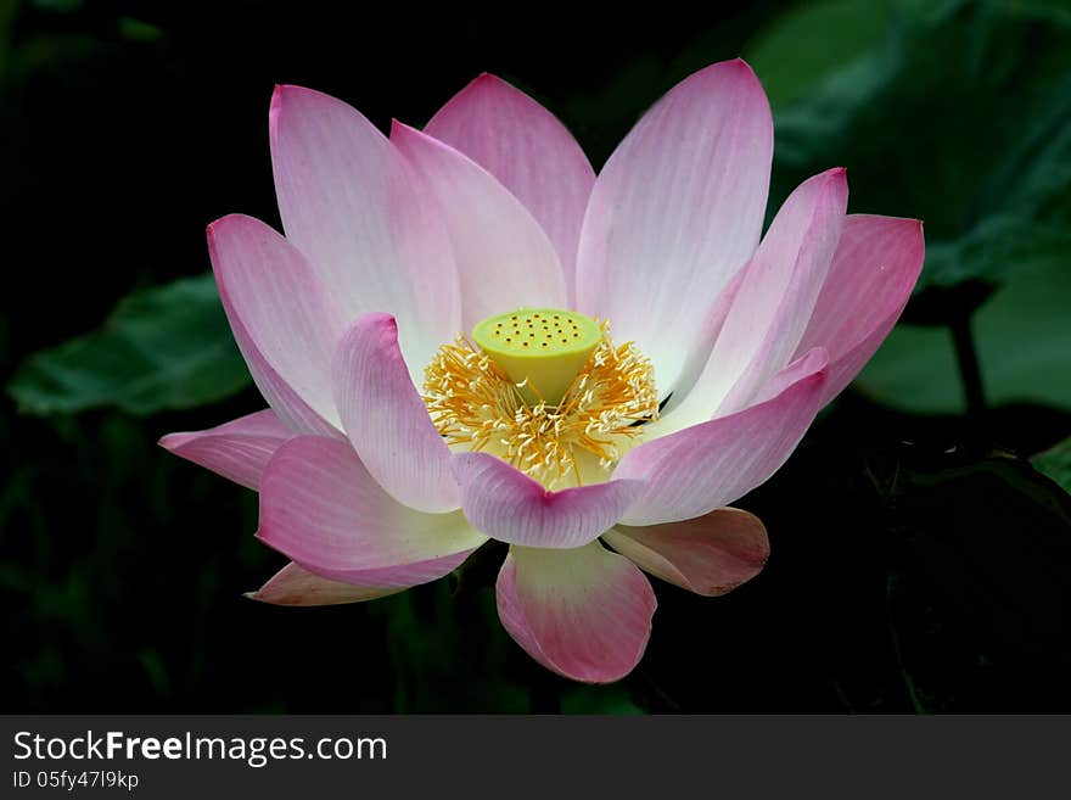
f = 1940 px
### Can you estimate how wide the outer petal at <677, 213> actually is?
Something like 5 cm.

### Does the lotus blossom at <539, 352> surpass 14 cm in width?
yes

### Let's figure out how wide the yellow seed pod at <539, 348> is.
It measures about 3 cm.

### What is the true 3D distance from the lotus blossom at <539, 352> to the outer petal at <677, 213>?
approx 6 cm

